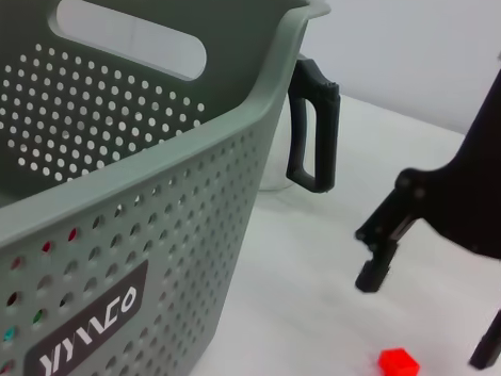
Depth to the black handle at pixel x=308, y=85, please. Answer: 51.3 centimeters.
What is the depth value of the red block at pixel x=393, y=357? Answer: 36.2 centimeters.
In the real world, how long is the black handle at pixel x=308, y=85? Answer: 10.4 centimeters.
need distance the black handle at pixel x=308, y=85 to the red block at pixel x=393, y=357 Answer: 21.9 centimeters.
